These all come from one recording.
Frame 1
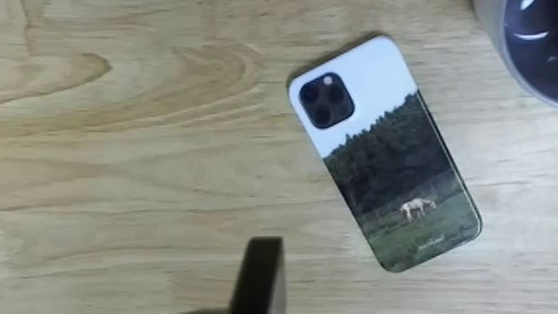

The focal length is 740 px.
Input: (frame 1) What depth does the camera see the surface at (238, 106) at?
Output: 47.7 cm.
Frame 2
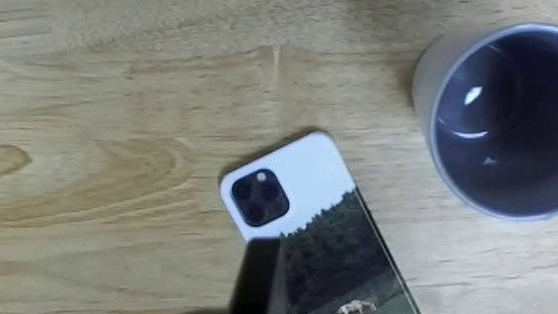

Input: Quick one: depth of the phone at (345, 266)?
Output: 44.5 cm.
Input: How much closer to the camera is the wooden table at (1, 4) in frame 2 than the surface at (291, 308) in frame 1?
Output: 8.7 cm.
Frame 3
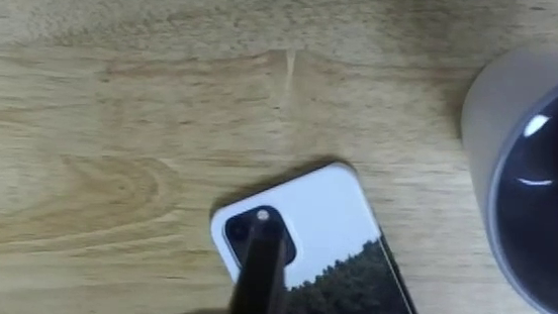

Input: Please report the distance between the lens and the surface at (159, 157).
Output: 35.4 cm.
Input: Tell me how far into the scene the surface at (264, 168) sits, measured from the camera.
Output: 34.9 cm.
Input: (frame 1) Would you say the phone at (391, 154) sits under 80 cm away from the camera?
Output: Yes.
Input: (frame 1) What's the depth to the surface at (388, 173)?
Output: 47.1 cm.
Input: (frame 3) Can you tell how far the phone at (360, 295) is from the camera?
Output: 34.9 cm.
